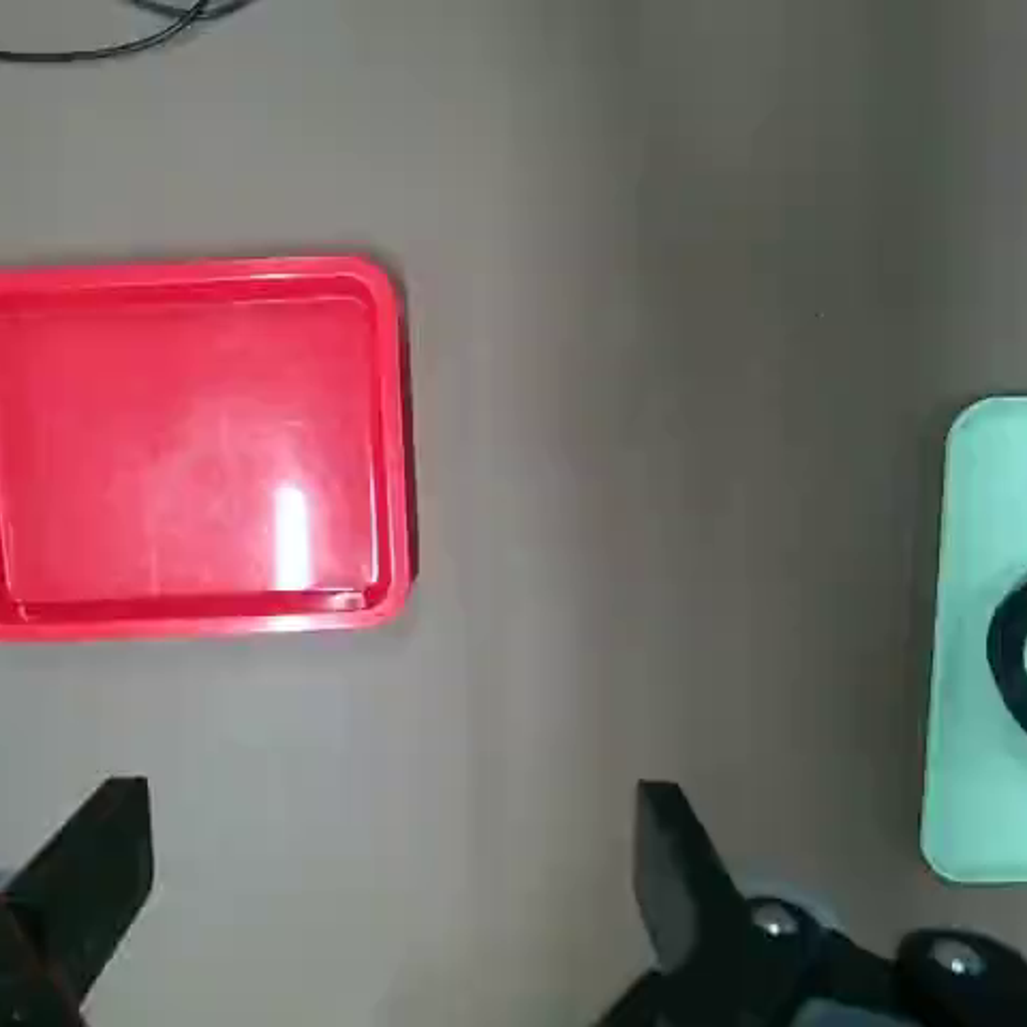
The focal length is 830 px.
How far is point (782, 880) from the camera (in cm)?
65.7
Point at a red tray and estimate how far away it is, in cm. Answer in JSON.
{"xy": [174, 437], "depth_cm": 61.1}
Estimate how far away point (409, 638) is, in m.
0.632
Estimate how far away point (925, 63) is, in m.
0.579
